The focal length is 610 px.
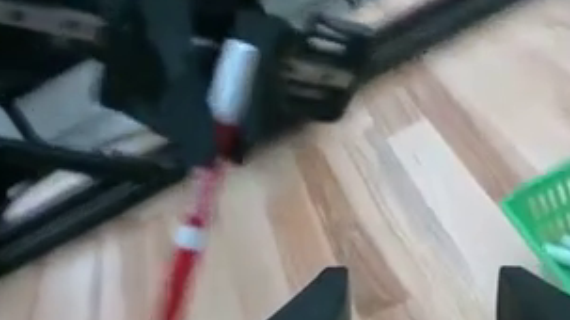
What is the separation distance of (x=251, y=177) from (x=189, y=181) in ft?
0.272

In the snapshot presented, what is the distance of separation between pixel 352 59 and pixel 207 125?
10.5cm

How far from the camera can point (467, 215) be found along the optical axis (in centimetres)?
45.6

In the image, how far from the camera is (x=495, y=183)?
0.467 m

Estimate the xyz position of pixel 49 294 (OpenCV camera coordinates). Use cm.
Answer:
(-23.1, 13.4, 63.4)

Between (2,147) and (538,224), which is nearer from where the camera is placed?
(538,224)

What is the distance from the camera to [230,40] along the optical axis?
0.883 feet

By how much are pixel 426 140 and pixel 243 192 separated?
0.188 metres

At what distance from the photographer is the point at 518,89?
541mm

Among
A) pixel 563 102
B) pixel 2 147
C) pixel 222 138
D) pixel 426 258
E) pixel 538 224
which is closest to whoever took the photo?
pixel 222 138

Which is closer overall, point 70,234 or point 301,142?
point 301,142

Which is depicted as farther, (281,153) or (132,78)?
(281,153)

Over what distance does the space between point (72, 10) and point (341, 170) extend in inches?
13.44

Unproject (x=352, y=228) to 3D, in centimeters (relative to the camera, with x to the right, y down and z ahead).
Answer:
(5.7, 5.7, 50.4)

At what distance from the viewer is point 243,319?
48.7 cm

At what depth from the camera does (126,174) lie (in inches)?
26.18

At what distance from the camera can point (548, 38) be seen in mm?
575

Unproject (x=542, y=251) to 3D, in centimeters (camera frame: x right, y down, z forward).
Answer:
(15.6, 5.5, 35.0)

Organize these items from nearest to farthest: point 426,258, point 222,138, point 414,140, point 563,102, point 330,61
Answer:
point 222,138, point 330,61, point 426,258, point 563,102, point 414,140

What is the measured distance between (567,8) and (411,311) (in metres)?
0.377

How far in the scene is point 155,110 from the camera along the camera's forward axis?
0.250 m

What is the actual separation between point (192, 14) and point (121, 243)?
1.386 ft

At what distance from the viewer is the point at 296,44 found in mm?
305
